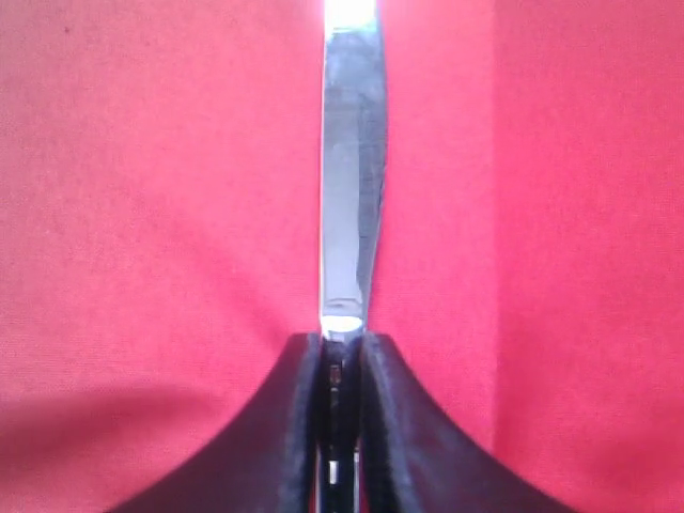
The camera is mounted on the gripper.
**What is the distance between the camera and the surface at (580, 493)?**
0.138 meters

**Can you measure the surface at (590, 438) to the surface at (580, 493)?**
0.014 meters

**Please verify whether the lens is less than 0.3 meters from the surface at (669, 34). Return a boolean.**
true

**Please report how much more distance separates the camera from the surface at (590, 438) than from the surface at (302, 464).**
0.071 meters

**How far is the surface at (383, 385) from where the picture was taken?**
0.091 meters

**Need depth of the surface at (309, 438) from the camera.**
0.078 meters

